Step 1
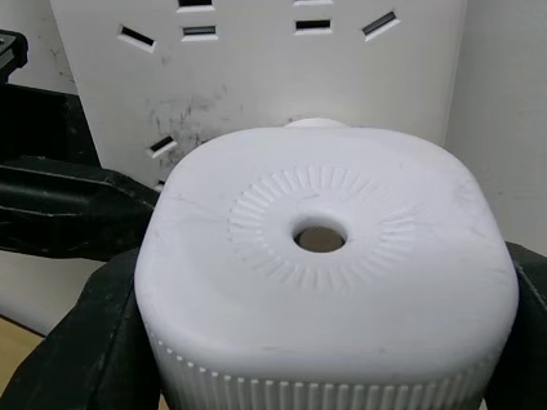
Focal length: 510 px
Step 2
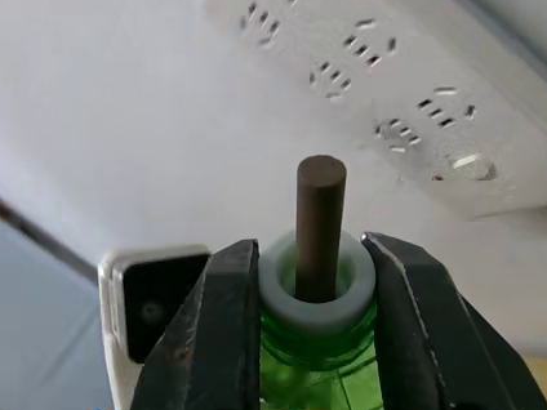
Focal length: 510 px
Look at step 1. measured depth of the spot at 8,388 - 60 millimeters
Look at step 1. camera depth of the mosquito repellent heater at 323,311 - 67 millimeters
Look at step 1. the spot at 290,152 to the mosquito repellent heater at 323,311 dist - 36 millimeters
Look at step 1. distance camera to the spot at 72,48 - 111 millimeters
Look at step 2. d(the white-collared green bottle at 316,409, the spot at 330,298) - 23 millimeters
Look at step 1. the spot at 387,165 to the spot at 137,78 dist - 61 millimeters
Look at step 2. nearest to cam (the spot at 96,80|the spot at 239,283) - the spot at 239,283
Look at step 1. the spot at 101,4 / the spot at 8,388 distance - 78 millimeters
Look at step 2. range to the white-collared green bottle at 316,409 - 96 millimeters
